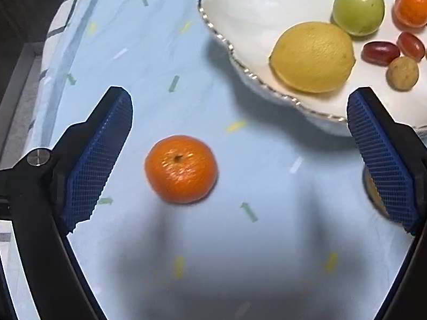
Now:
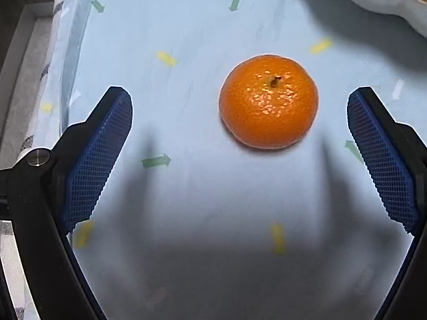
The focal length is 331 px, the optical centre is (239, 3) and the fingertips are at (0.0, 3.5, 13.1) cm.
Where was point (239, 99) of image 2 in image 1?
[153, 167]
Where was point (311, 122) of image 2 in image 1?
[207, 187]
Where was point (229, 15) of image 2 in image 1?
[167, 96]
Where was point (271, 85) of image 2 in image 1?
[175, 160]
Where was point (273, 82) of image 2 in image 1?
[176, 158]
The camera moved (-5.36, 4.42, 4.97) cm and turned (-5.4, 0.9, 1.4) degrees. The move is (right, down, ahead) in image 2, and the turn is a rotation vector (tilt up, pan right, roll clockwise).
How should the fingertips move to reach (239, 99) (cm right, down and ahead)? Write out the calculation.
Match in image 1: (153, 167)
Lens distortion: too large to triangulate
Estimated depth ~ 13.9 cm
Right of the camera ~ 0.0 cm
Down from the camera ~ 4.2 cm
Offset = (right, down, depth) - fingertips = (0.0, 4.2, 13.9) - (0.0, 3.5, 13.1) = (0.0, 0.7, 0.8) cm
Is that point where the fingertips would close? maybe
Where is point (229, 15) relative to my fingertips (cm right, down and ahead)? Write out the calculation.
Match in image 1: (167, 96)
Lens distortion: small
Without the rotation = (167, 96) rotated by (5.4, -0.9, -1.4) degrees = (165, 65)
Parallax in x = 165 - 229 = -64 px
Pixels from centre = 165 - 239 = -74 px
Depth = (focal length * move right - pixels from centre * move ahead) / parallax = (331 * (-5.36) - (-74) * 4.97) / (-64) = (-1774.16 - (-367.78)) / (-64) = -1406.38 / (-64) = 22.0 cm
Right of the camera = (x - centre x) * depth / focal length = (229 - 239) * 22.0 / 331 = -0.7 cm
Down from the camera = (y - centre y) * depth / focal length = (15 - 3) * 22.0 / 331 = 0.8 cm
Offset = (right, down, depth) - fingertips = (-0.7, 0.8, 22.0) - (0.0, 3.5, 13.1) = (-0.7, -2.7, 8.9) cm
Is that point where the fingertips would close? no
